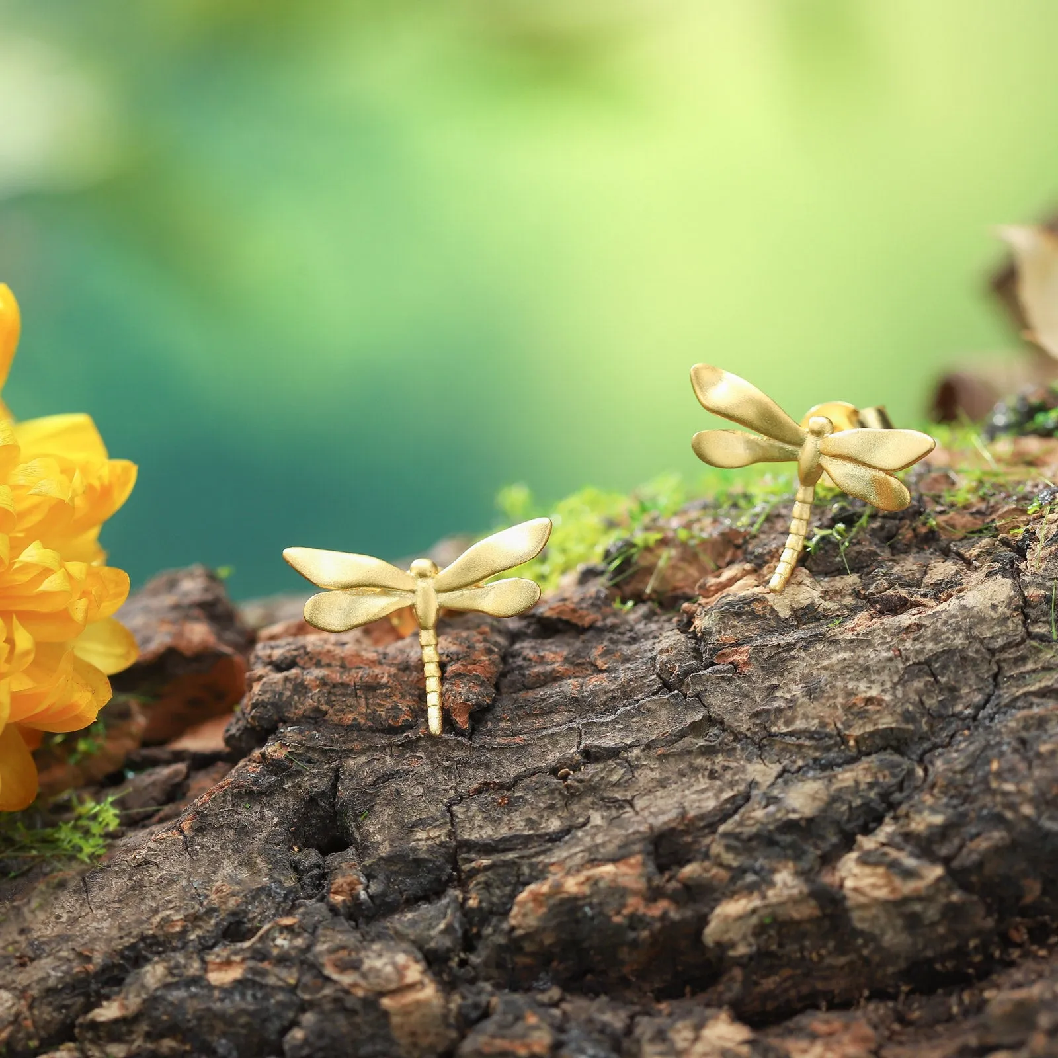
Input: Judging by the image, how wide do you think the gold dragonfly earring at pixel (422, 590) is? Tell me briefly.
Output: Around 0.6 inches, I'd say.
Input: If you measured straight from the dragonfly wing at pixel (347, 569) to the dragonfly segmented tail at pixel (432, 677) with a ruler, what would you get? Tell me briefly.
Output: About 0.4 inches, straight-line.
Input: What's the camera depth reading for the dragonfly wing at pixel (347, 569)? Tell me briefly.
Output: Roughly 4.2 inches from the viewpoint.
